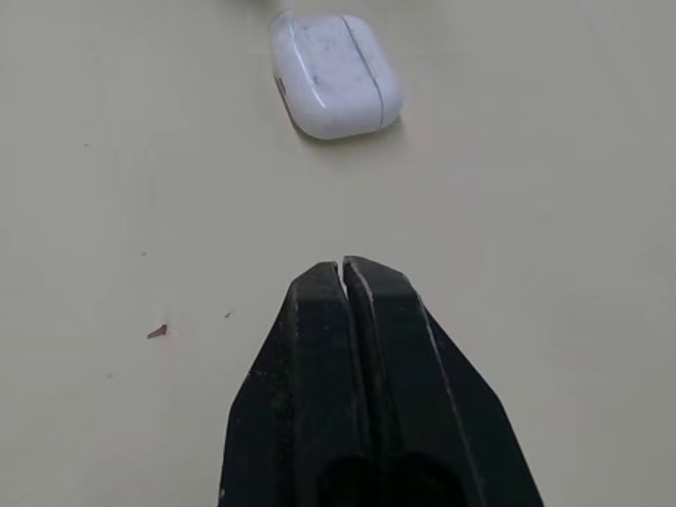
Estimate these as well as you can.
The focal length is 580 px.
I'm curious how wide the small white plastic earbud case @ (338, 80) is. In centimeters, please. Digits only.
4.3
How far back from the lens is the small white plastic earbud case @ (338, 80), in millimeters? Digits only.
212
